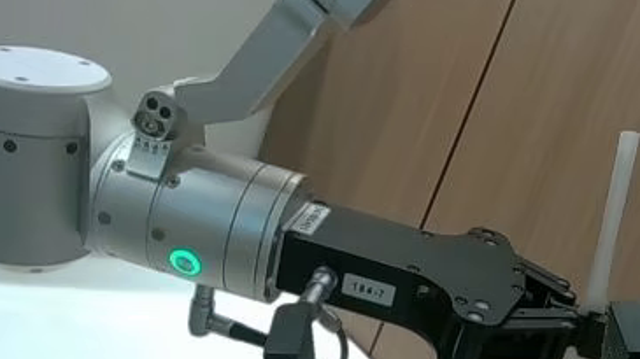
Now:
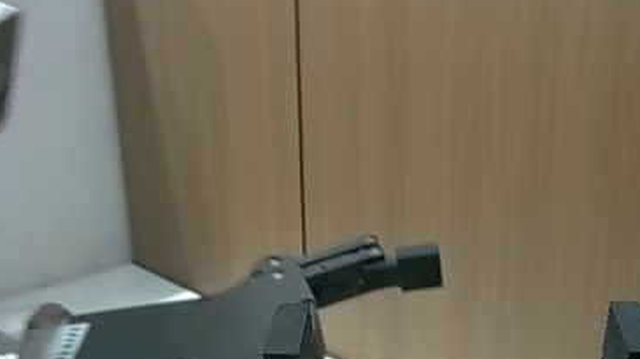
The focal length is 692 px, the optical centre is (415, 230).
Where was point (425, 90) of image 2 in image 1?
[589, 169]
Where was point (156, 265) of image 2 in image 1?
hidden
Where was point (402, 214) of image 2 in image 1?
hidden
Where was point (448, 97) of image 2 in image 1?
[609, 182]
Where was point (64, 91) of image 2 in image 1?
hidden
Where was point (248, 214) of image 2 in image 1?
hidden
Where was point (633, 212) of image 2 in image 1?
out of view
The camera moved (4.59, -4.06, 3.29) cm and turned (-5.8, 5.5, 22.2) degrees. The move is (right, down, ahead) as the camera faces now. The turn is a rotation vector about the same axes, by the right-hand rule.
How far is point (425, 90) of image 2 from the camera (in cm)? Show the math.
Same point in image 1: (589, 169)
Lens distortion: small
With the camera's turn undone = (589, 169) rotated by (5.8, -5.5, -22.2) degrees = (475, 52)
Shift in x = 475 - 425 = 50 px
Pixels from centre = 475 - 415 = 60 px
Depth = (focal length × move right - pixels from centre × move ahead) / shift = (692 × 4.59 - 60 × 3.29) / 50 = (3176.28 - 197.4) / 50 = 2978.88 / 50 = 59.6 cm
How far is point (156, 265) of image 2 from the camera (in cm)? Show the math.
Same point in image 1: hidden, so can't triangulate
Estimated depth ≈ 108.5 cm
